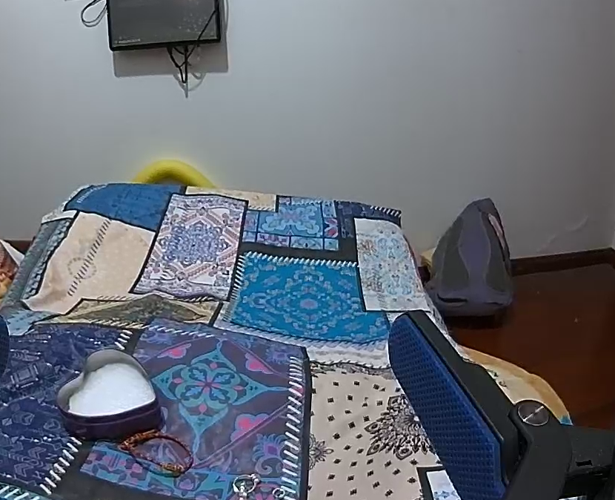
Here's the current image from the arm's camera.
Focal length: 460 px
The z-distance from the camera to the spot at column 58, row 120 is 148.7 cm.
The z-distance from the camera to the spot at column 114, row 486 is 33.7 cm.
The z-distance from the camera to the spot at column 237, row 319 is 65.5 cm.
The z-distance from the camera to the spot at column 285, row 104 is 156.1 cm.
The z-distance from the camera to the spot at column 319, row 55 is 150.2 cm.
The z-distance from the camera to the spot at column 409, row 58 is 153.7 cm.
